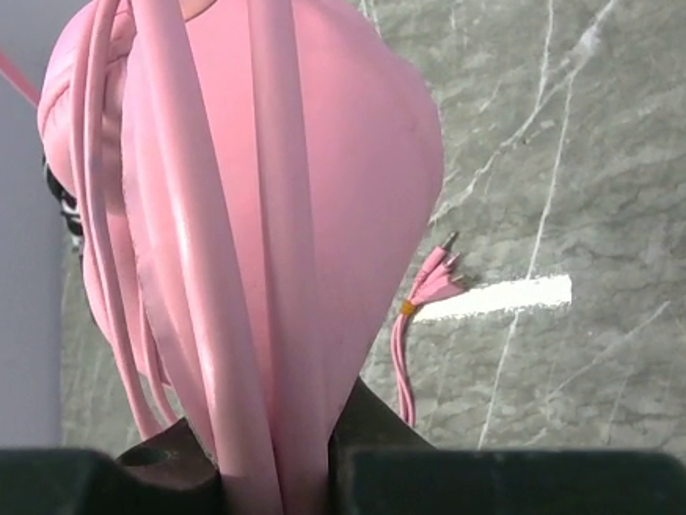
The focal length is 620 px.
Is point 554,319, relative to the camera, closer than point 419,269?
Yes

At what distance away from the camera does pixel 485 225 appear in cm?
42.7

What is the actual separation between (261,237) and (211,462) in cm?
2.7

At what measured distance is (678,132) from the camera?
0.35 metres

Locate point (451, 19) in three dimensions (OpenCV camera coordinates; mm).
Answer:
(80, -176, 461)

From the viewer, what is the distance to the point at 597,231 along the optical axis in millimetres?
376

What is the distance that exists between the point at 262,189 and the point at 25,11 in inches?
34.19

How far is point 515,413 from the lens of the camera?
0.40 m

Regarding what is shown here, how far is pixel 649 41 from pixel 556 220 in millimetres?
117

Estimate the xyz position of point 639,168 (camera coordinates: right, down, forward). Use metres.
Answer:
(0.173, -0.052, 0.364)

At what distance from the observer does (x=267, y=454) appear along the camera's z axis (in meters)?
0.07

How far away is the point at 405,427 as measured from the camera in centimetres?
8.7

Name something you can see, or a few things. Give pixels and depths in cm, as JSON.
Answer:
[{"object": "pink headset", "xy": [332, 160], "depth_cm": 8.7}, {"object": "white strip", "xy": [514, 297], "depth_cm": 40.8}]

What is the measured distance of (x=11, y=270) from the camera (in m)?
0.82

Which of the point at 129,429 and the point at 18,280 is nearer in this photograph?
the point at 129,429

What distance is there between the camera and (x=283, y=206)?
0.07 meters

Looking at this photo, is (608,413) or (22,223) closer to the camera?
(608,413)
